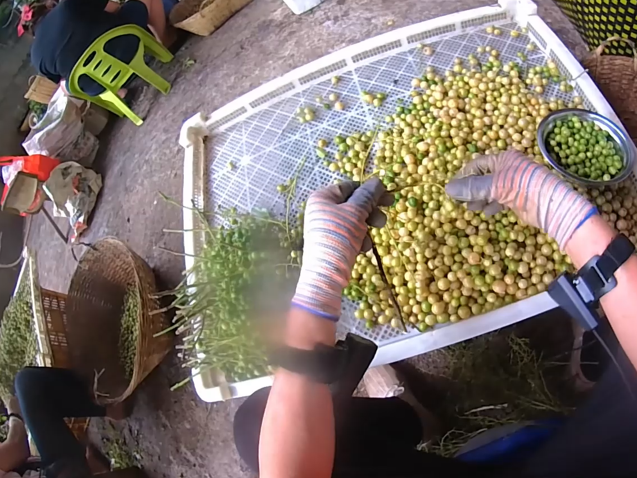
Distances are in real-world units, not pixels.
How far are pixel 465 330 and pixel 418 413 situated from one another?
29.1 centimetres

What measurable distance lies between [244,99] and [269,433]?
2.196ft

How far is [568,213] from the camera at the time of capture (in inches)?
10.08

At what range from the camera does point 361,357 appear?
33.3 cm

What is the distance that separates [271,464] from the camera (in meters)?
0.258

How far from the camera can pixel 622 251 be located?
0.214 metres

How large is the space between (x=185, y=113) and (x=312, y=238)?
4.585 ft

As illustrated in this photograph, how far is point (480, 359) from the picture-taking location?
59.0 cm

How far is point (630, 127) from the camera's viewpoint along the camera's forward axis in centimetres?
62.6

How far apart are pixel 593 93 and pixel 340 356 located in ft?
1.865

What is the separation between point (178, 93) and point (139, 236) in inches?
29.72

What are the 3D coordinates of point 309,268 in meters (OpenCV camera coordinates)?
(-0.008, 0.026, 0.312)

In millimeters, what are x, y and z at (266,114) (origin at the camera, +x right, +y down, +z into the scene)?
(-124, -269, 722)

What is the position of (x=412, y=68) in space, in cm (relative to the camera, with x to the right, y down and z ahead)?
(16.8, -33.9, 60.4)

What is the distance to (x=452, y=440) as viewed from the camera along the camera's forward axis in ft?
1.809

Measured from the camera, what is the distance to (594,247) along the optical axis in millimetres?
239

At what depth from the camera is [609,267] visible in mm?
225

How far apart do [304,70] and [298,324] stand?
0.572m
